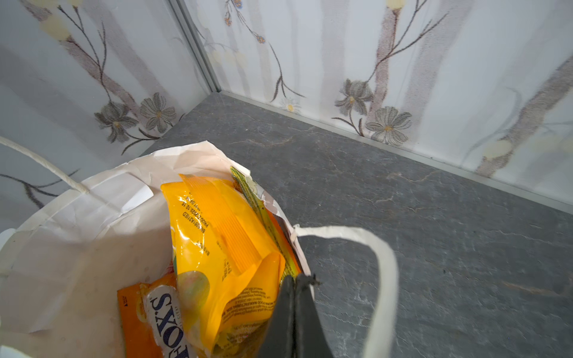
Query: Depth comparison between the point at [467, 179] and the paper bag near [78, 248]: which is farther?
(A) the point at [467, 179]
(B) the paper bag near [78, 248]
Result: (A) the point at [467, 179]
Query: please estimate depth for the point at [401, 61]
(A) 39 cm
(B) 24 cm
Result: (A) 39 cm
Query: Roughly how much farther back than the point at [361, 342] is the point at [328, 75]?
(A) 19 cm
(B) 36 cm
Result: (A) 19 cm
Query: what depth is the point at [99, 305] at
(A) 18 cm
(B) 4 cm
(C) 9 cm
Result: (A) 18 cm
Query: Camera distance of the point at [337, 272]?
(A) 15 cm
(B) 23 cm
(C) 35 cm
(D) 54 cm
Result: (C) 35 cm
Query: Say the depth of the point at [520, 203].
(A) 21 cm
(B) 70 cm
(C) 39 cm
Result: (C) 39 cm
